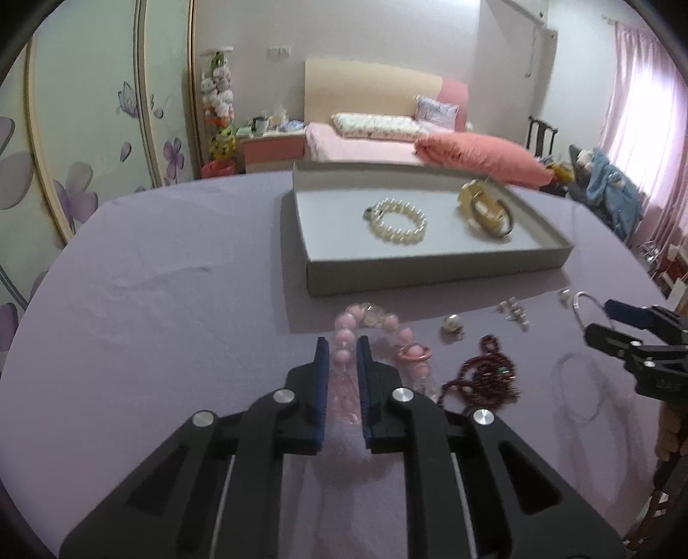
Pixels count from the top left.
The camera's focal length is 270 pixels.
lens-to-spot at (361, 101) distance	1.73 meters
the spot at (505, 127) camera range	2.10 meters
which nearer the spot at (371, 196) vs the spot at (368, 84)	The spot at (371, 196)
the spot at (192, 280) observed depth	0.20 meters
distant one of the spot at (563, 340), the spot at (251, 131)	The spot at (251, 131)
